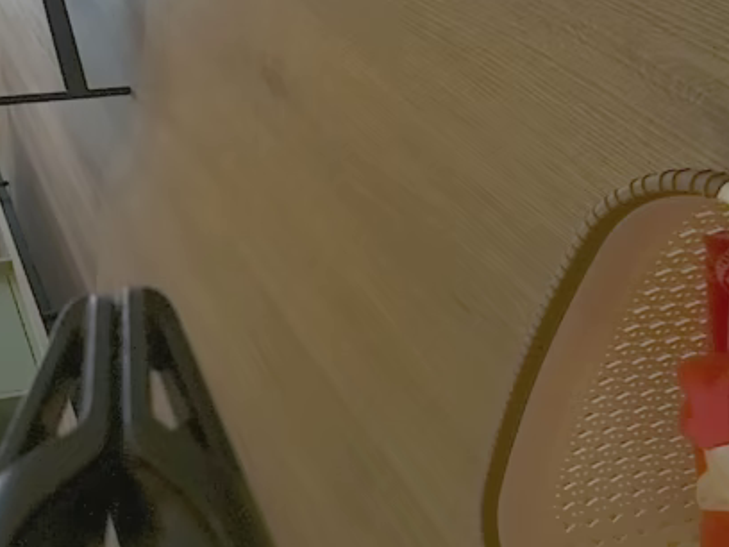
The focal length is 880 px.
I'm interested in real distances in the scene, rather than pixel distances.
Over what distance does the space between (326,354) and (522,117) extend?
1.410 feet

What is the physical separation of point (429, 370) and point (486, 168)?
0.692ft

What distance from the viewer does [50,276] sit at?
7.850 ft

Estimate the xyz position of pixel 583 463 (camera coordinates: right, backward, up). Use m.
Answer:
(0.104, -0.502, -0.094)

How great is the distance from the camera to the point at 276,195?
1.100 metres

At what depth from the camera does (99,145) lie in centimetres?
179.0

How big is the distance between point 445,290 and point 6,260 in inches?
57.16

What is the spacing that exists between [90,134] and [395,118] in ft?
3.925

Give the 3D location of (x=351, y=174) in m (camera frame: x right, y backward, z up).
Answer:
(-0.015, -0.939, 0.102)

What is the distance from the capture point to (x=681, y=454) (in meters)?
0.518

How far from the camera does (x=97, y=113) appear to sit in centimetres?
178.4

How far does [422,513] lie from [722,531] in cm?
46.9

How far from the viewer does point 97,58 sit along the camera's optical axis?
68.55 inches

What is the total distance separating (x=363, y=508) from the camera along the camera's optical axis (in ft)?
3.357

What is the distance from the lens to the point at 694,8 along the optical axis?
1.863ft

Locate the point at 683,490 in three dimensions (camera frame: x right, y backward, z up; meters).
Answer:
(0.159, -0.536, -0.111)

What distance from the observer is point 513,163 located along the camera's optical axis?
0.724 metres

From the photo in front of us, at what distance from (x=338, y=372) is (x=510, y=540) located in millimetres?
514
